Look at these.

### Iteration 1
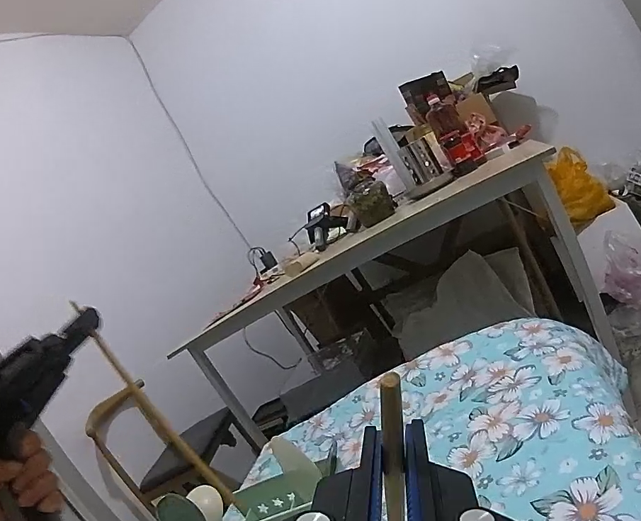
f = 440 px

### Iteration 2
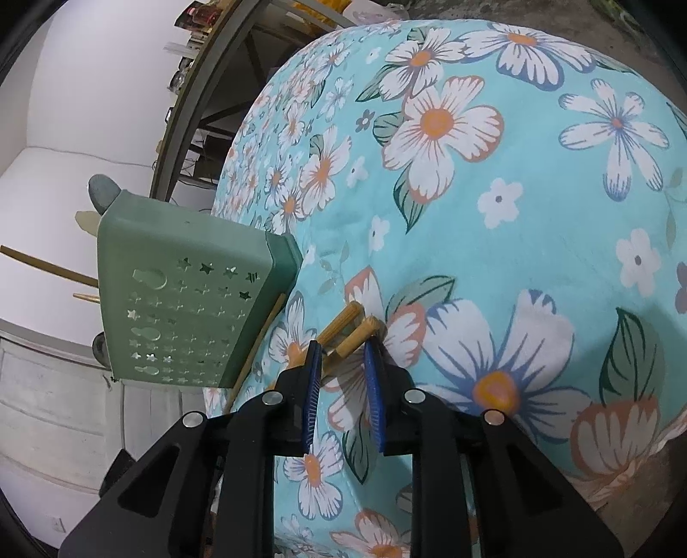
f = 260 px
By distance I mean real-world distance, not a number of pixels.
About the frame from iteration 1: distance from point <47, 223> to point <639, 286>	236 cm
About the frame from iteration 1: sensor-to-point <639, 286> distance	120 cm
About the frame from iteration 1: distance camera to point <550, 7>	168 cm
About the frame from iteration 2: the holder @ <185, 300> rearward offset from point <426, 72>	6 cm
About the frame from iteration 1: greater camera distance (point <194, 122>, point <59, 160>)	point <194, 122>
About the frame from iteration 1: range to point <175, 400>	178 cm
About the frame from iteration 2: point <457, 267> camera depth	8 cm
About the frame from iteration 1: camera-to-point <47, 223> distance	166 cm
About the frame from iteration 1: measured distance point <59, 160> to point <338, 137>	145 cm
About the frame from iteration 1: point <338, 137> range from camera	229 cm
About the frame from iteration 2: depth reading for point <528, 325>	6 cm
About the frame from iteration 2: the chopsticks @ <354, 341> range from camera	11 cm
